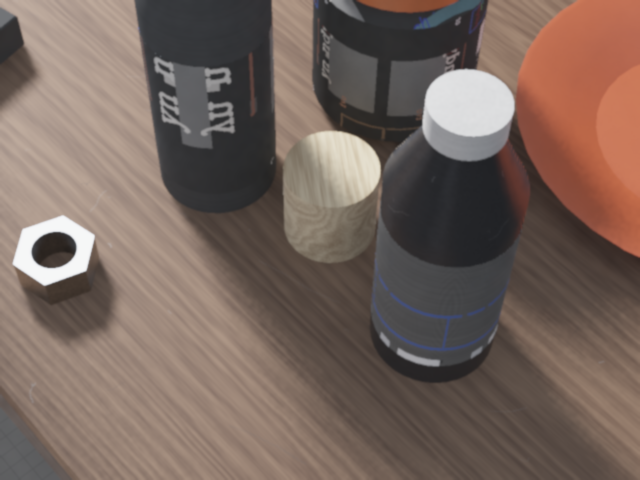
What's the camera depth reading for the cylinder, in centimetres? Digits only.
52.1

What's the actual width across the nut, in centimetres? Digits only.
3.6

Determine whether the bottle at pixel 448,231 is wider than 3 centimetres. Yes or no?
yes

